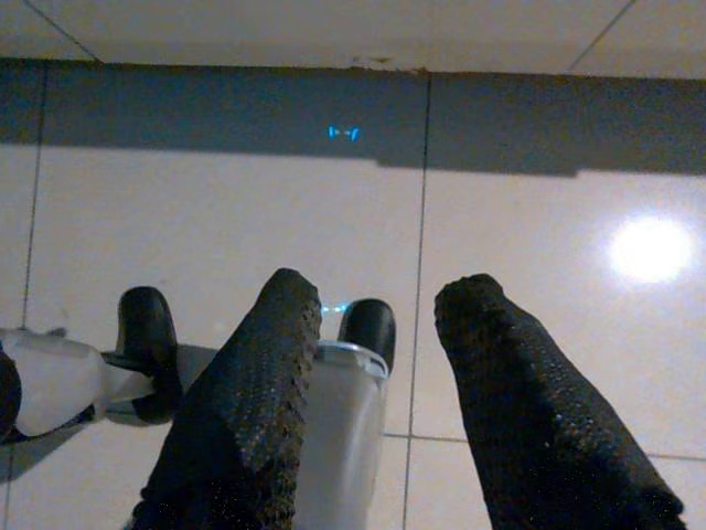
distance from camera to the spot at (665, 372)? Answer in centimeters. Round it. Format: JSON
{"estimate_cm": 58}
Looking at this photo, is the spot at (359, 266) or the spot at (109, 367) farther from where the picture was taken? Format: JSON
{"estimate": "spot at (359, 266)"}
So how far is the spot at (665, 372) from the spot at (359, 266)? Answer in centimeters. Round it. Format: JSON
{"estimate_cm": 43}
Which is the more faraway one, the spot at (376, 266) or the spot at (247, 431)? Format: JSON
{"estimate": "spot at (376, 266)"}
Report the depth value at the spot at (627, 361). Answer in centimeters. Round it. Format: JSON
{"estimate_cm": 59}
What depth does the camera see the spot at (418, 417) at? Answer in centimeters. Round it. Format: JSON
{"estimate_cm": 60}
